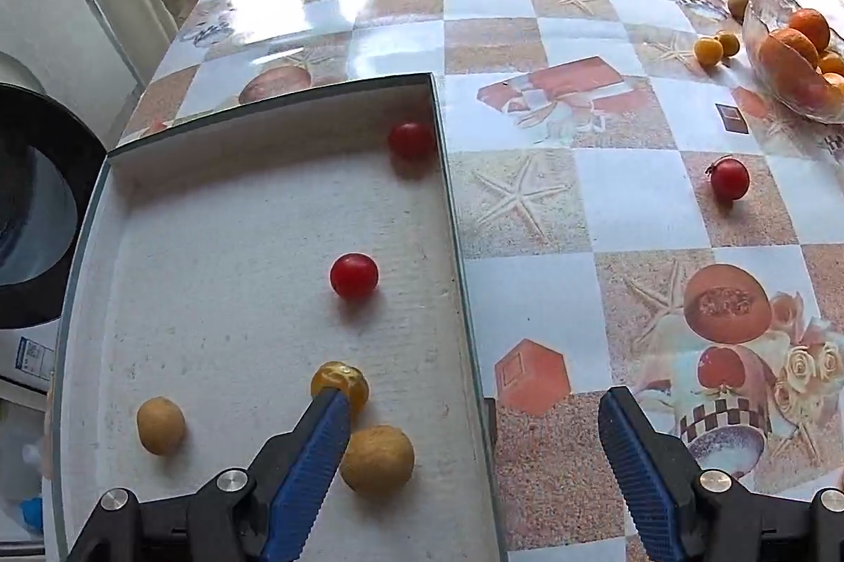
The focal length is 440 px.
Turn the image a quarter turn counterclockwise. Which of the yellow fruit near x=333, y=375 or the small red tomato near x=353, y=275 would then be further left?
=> The small red tomato.
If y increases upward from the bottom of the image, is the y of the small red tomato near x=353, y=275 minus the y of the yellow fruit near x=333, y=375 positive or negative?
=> Positive.
